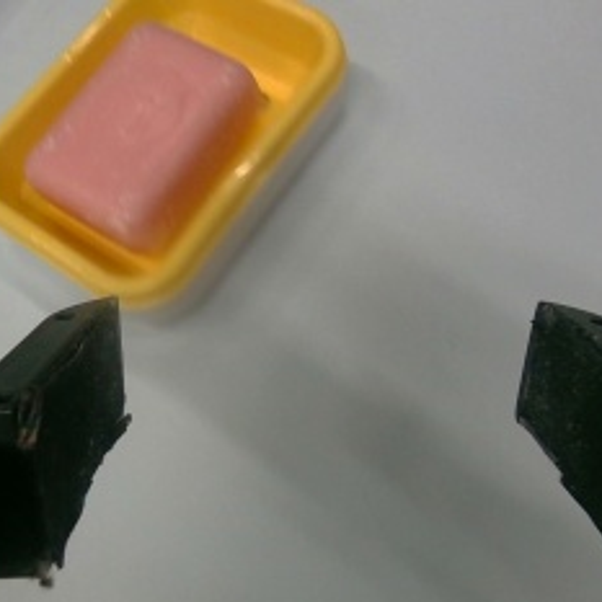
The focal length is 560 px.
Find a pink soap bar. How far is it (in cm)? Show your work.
Pixel: (122, 161)
Edges: (84, 221), (202, 48)
Apparent size = √((202 - 84)² + (221 - 48)²) = 209 px
True size ≈ 7.4 cm
Depth = focal length × true size / apparent size = 560 × 7.4 / 209 = 19.8 cm
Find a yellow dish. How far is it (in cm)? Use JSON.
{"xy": [272, 32], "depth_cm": 21.6}
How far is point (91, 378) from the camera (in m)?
0.09
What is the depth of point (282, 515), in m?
0.19
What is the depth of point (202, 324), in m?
0.21
